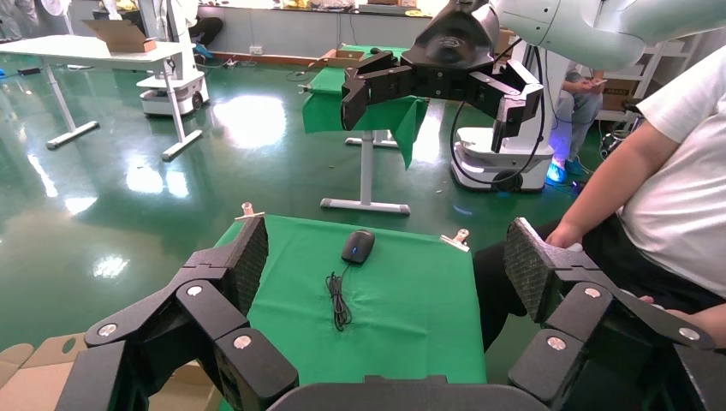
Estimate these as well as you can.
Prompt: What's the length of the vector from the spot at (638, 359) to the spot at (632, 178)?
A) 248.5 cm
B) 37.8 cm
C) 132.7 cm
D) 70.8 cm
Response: D

